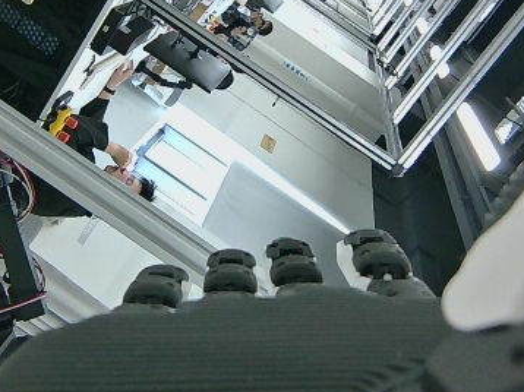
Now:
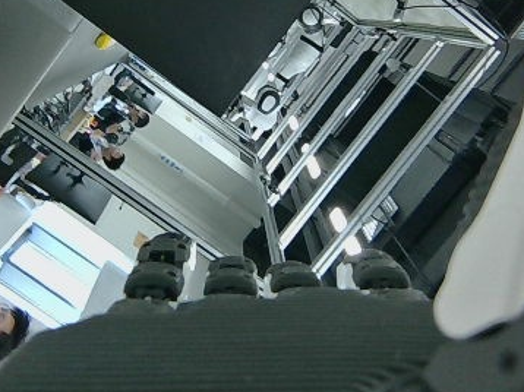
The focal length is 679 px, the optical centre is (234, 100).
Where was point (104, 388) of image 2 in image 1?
on the gripper
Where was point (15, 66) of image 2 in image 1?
out of view
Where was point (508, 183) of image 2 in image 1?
on the gripper
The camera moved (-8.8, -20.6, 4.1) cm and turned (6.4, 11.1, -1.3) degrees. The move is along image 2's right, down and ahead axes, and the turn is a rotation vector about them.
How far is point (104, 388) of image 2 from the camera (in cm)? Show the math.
In image 1: it moves with the camera, so can't triangulate
Estimated depth ≈ 9.9 cm
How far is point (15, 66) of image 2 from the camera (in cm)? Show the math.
In image 1: out of view, so can't triangulate
Estimated depth ≈ 83.0 cm
